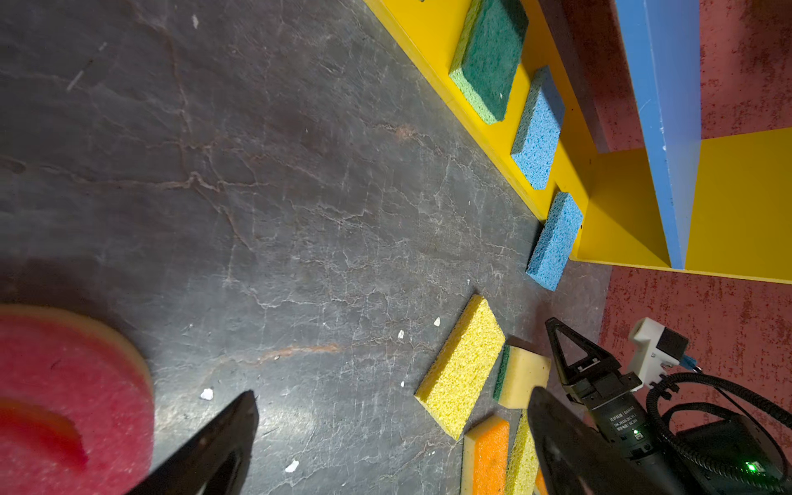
**how far forward must the claw go to be level with the pale yellow sponge at (x=452, y=384)**
13 cm

**how far forward must the claw go to be level with the blue sponge at (x=565, y=219)**
31 cm

**how far forward must the claw go to be level with the green sponge at (x=485, y=62)**
22 cm

**The blue sponge at (x=565, y=219), left or right of the fingertips, and how much?**
right: 26 cm

**Depth reading at the round red sponge at (x=75, y=380)?**
10 cm

**Lateral offset direction of the pale yellow sponge at (x=452, y=384) relative to the TCP: left or right?**
right

**The green sponge at (x=485, y=62): lateral and vertical shift needed to align the TCP?**
right: 9 cm, then up: 11 cm

